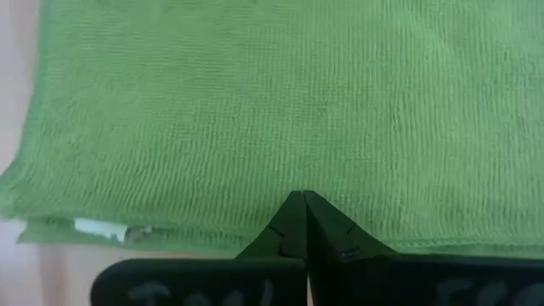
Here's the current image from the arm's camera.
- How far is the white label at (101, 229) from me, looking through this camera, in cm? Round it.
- 11 cm
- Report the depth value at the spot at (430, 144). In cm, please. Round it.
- 11 cm
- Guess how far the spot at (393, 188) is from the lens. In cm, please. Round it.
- 11 cm
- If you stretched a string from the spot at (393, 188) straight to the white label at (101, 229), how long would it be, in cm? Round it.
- 12 cm
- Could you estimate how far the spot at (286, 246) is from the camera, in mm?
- 63 mm
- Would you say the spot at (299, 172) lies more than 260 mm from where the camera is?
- no
